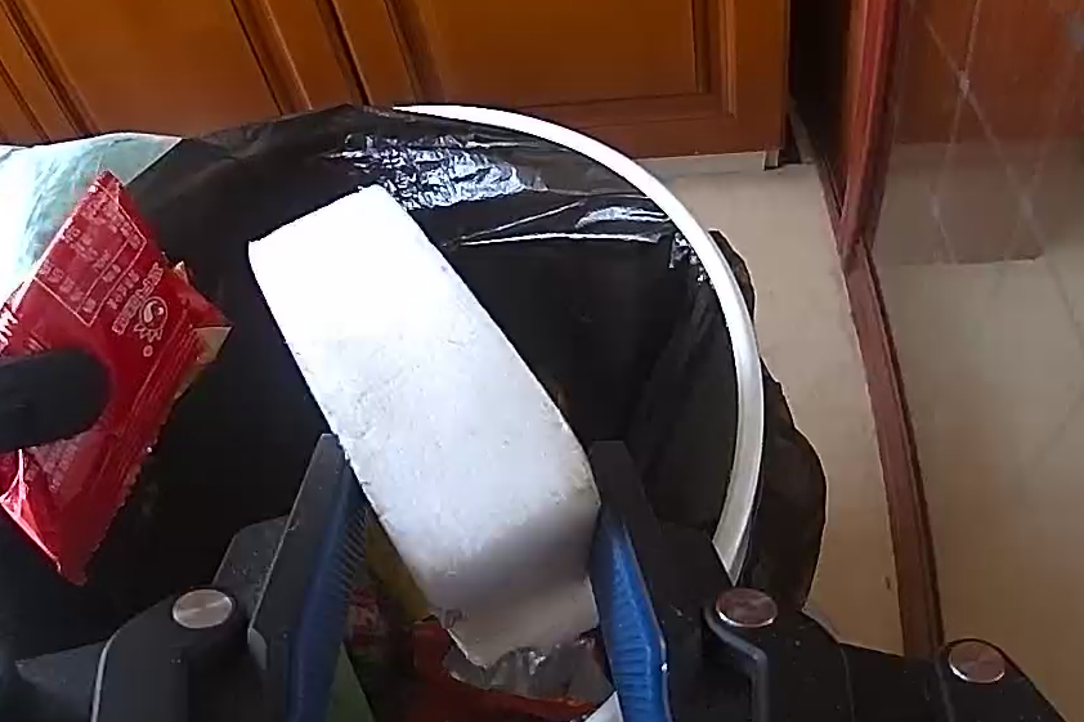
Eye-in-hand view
Q1. To put the white foam block at (434, 388) where the wrapper is, should it go right or left in the photo?
A1. left

Q2. Would the robot find the white foam block at (434, 388) narrow enough for its fingers, which open to 12 mm?
A2. no

